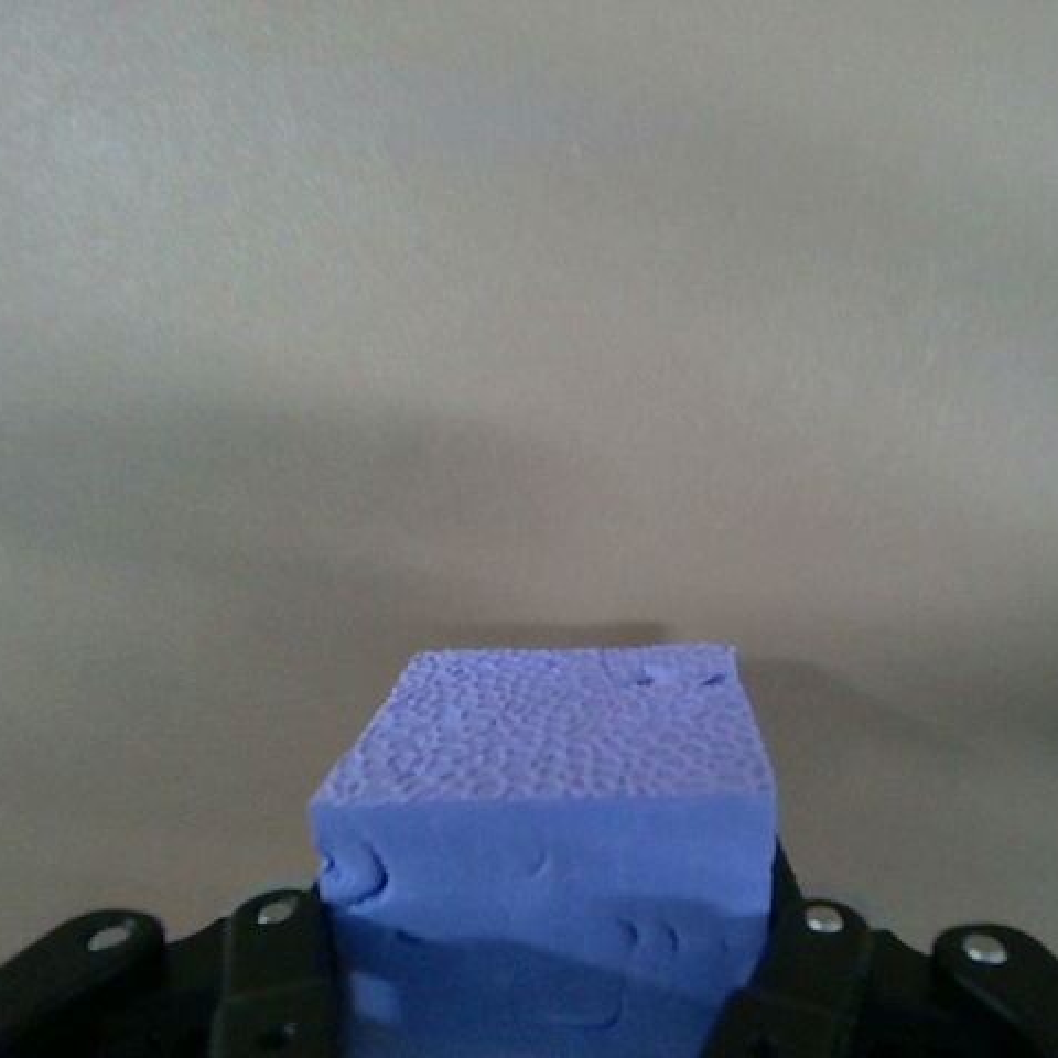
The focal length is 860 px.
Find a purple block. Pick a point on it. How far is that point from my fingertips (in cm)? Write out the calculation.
Where the fingertips would meet: pixel (572, 861), depth: about 16.4 cm
Purple block: pixel (543, 832), depth: about 10.8 cm
Ahead = object depth - fingertip depth = 10.8 - 16.4 = -5.6 cm
Right of the fingertips: about 0.0 cm
Down from the fingertips: about -2.5 cm
Straight-line distance = sqrt(ahead^2 + right^2 + down^2) = sqrt((-5.6)^2 + 0.0^2 + (-2.5)^2) = 6.1 cm
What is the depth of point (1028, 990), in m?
0.098
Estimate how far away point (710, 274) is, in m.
0.178
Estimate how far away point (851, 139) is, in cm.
17.4
